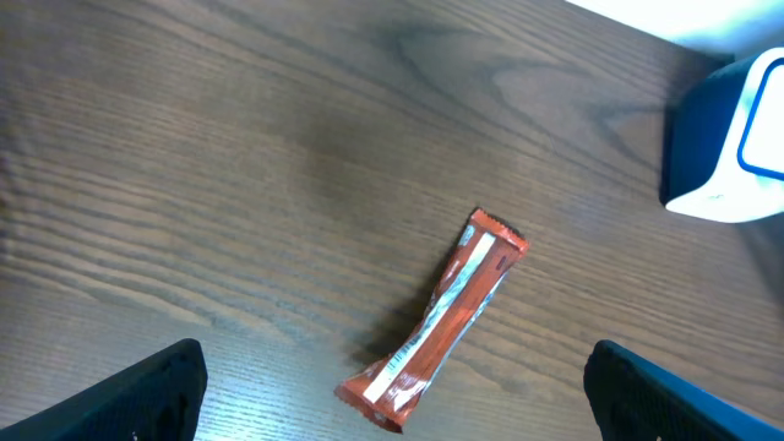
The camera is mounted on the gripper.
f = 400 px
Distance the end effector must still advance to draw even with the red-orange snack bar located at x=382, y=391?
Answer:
The red-orange snack bar located at x=382, y=391 is 11.1 cm ahead.
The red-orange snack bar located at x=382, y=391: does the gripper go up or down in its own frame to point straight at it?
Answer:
For pointing at the red-orange snack bar located at x=382, y=391, the required vertical shift in the gripper's own frame is down.
